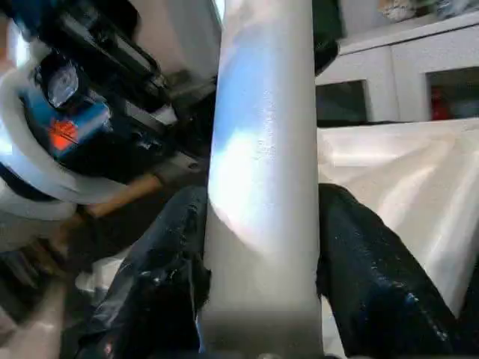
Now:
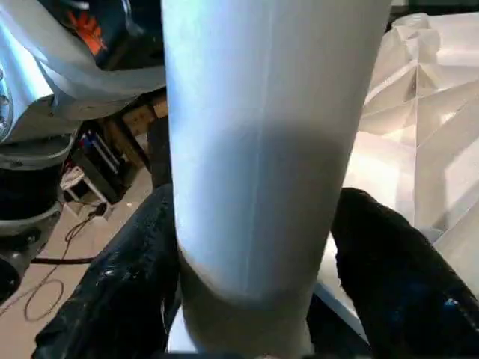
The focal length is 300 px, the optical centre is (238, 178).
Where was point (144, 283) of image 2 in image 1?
on the gripper
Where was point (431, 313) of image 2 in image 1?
on the gripper
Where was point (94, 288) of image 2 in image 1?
on the gripper
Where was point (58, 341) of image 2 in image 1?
on the gripper
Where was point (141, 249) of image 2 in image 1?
on the gripper
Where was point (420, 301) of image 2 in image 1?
on the gripper
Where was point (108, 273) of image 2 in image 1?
on the gripper
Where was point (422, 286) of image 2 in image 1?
on the gripper
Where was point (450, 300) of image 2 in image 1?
on the gripper
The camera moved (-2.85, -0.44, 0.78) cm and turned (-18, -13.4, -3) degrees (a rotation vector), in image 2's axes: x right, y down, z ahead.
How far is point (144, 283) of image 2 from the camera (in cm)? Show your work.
In image 1: it moves with the camera, so can't triangulate
Depth by eye ≈ 6.3 cm
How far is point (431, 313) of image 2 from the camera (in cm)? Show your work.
In image 1: it moves with the camera, so can't triangulate
Depth by eye ≈ 5.9 cm
